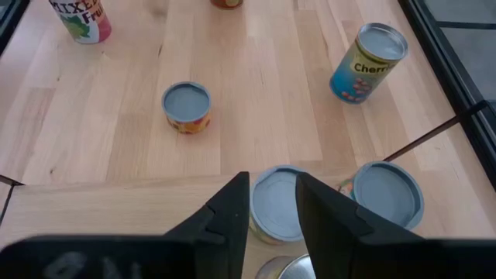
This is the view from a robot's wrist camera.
> To grasp the can located at (x=377, y=49), what opening width is needed?
~6.4 cm
